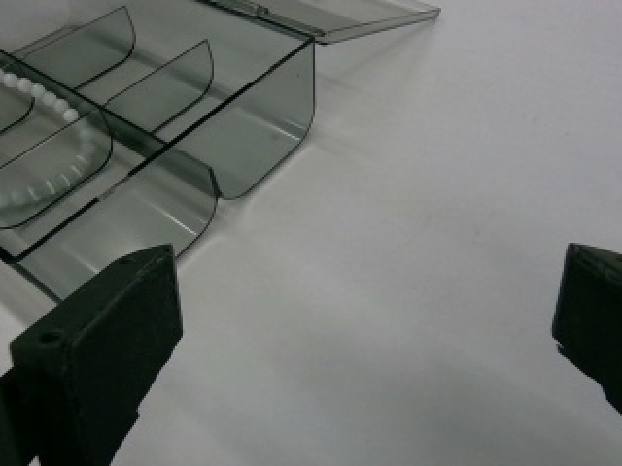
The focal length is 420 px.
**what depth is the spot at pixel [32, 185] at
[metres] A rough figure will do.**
0.18 metres

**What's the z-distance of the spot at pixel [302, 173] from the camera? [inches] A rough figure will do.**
7 inches

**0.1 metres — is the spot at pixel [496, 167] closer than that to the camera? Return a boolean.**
false

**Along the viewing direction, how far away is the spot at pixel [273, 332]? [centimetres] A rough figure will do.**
14 centimetres

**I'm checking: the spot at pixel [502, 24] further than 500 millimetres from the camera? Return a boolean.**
false

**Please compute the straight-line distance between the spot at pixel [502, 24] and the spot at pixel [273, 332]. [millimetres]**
222 millimetres

